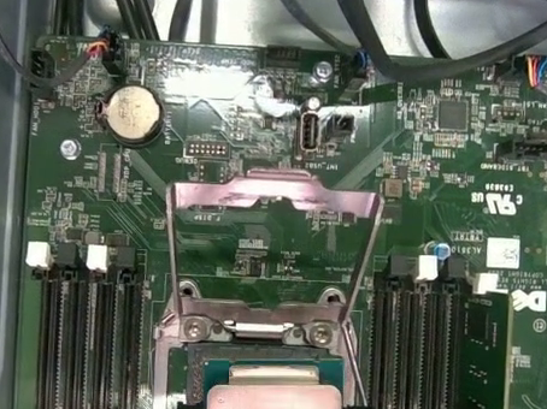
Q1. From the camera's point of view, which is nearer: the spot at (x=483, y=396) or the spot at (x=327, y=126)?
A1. spot at (x=483, y=396)

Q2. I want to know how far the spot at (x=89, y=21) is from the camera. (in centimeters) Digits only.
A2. 20.3

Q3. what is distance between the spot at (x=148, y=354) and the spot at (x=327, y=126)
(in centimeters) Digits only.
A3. 11.1

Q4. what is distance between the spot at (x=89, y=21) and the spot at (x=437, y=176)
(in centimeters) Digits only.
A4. 15.7

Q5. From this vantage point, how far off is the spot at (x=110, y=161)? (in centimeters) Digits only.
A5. 18.1

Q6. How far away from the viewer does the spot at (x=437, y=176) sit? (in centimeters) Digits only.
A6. 19.2

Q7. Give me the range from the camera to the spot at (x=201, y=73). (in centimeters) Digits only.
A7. 18.7

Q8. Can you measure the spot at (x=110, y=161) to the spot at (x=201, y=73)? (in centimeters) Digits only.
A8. 4.9

